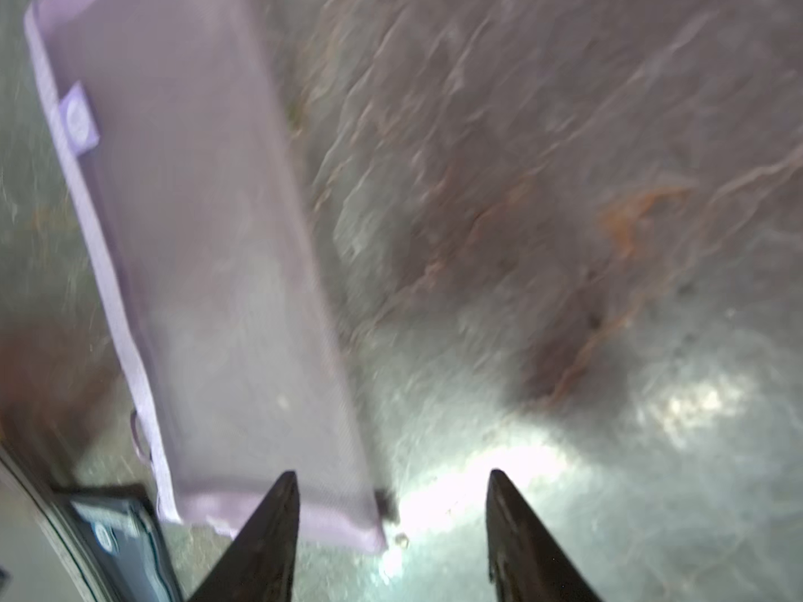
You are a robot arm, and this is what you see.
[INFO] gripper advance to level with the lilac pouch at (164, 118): 93 mm
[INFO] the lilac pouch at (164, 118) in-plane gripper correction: 86 mm left, 75 mm up
